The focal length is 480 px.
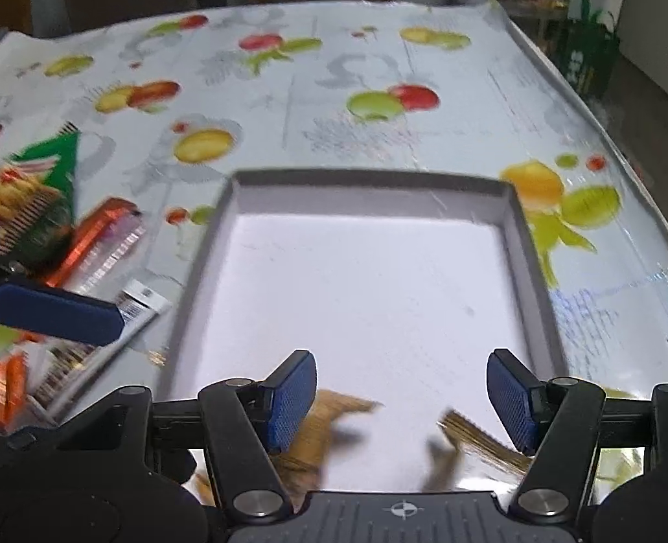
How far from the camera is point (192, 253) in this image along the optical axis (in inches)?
12.72

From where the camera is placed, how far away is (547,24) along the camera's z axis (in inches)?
50.18

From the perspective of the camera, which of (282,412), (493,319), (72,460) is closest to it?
(72,460)

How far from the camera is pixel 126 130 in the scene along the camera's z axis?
435 millimetres

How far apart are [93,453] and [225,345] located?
0.668 feet

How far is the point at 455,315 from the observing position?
278mm

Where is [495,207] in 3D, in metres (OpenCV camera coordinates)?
(0.110, -0.043, 0.316)

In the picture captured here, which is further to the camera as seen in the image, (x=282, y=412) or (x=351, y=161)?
(x=351, y=161)

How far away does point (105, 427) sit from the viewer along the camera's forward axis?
0.09 meters

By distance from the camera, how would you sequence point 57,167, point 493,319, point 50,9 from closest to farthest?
point 493,319, point 57,167, point 50,9

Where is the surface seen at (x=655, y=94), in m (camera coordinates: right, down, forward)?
(1.635, -0.909, 1.974)

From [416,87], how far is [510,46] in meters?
0.16

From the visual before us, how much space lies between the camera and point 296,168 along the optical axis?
318mm

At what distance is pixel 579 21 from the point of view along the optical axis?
1278 mm

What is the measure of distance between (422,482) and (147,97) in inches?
18.10

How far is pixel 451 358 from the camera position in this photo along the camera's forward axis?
0.26 meters

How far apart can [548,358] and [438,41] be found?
457 mm

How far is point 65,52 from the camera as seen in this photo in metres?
0.60

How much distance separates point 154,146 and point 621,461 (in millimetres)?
430

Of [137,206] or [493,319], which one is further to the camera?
[137,206]

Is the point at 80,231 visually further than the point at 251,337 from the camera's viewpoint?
Yes

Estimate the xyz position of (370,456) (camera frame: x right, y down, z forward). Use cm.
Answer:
(1.6, 9.1, 22.6)

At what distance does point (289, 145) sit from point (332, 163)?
0.147 feet
